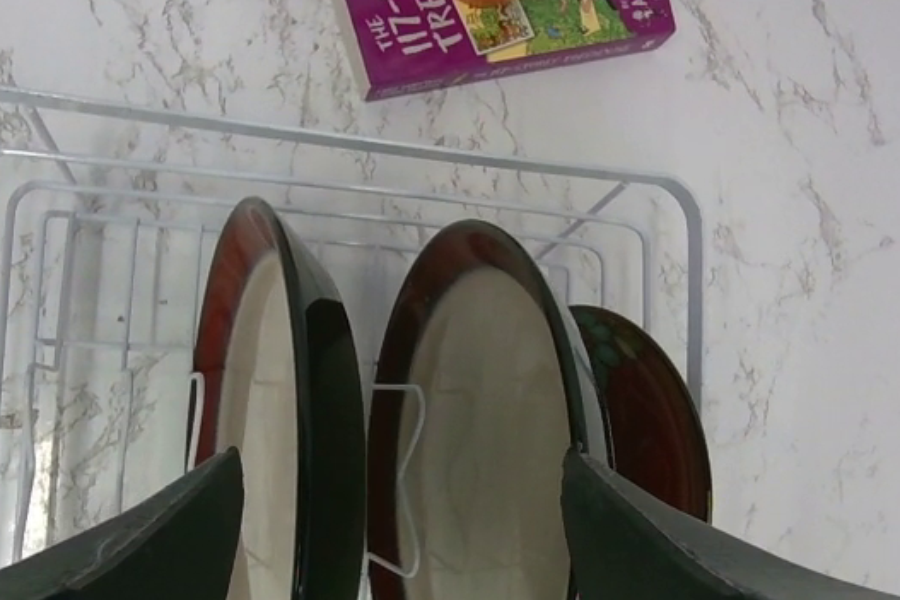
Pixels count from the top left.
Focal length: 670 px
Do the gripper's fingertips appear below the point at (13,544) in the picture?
no
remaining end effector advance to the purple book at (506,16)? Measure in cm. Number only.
31.7
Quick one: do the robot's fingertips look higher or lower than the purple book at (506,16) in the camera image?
lower
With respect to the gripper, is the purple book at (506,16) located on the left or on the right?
right
